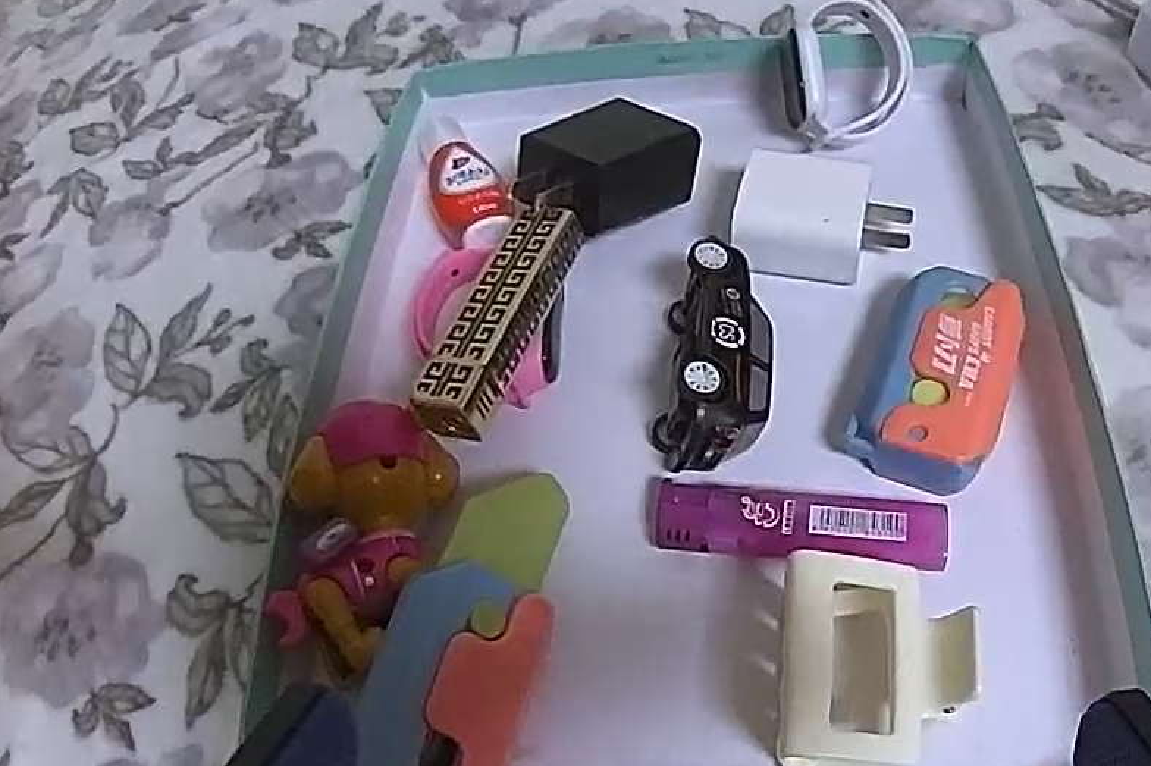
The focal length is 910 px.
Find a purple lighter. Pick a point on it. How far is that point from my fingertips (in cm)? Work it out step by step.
Where the fingertips would meet: at (715, 679), depth ≈ 12.9 cm
Purple lighter: at (720, 520), depth ≈ 24.1 cm
Ahead = object depth - fingertip depth = 24.1 - 12.9 = 11.2 cm
Right of the fingertips ≈ 0.2 cm
Down from the fingertips ≈ -1.3 cm
Total distance = √(ahead² + right² + down²) = √(11.2² + 0.2² + (-1.3)²) = 11.3 cm
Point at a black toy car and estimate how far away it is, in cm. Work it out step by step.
Pixel: (720, 327)
Opposite edges: (701, 470), (735, 248)
Span in pixels = √((735 - 701)² + (470 - 248)²) = 225 px
Physical span ≈ 6.7 cm
Distance from the camera = focal length · physical span / span in pixels = 910 · 6.7 / 225 = 27.1 cm
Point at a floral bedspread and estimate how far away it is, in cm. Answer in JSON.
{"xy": [2, 341], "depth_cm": 32.1}
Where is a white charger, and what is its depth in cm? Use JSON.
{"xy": [802, 207], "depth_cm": 27.9}
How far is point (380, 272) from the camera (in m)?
0.301
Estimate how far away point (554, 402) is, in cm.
27.8
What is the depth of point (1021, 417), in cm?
26.5
